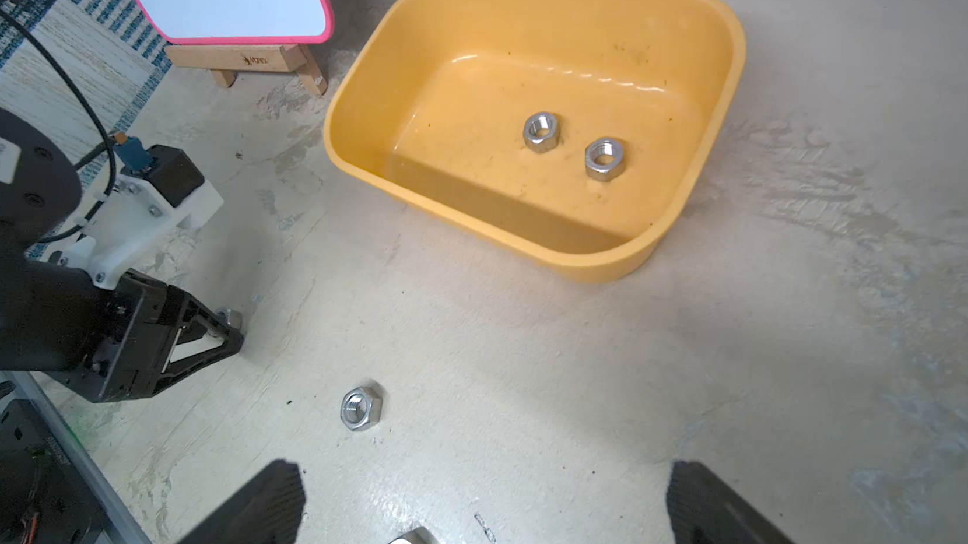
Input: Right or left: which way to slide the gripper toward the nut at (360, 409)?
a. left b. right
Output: a
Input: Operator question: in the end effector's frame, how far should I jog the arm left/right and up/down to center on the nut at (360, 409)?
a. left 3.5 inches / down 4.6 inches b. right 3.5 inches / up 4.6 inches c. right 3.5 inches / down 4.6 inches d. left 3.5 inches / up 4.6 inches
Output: a
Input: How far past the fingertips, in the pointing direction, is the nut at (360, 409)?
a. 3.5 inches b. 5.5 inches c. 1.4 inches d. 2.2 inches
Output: b
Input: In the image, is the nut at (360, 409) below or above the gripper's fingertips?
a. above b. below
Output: a
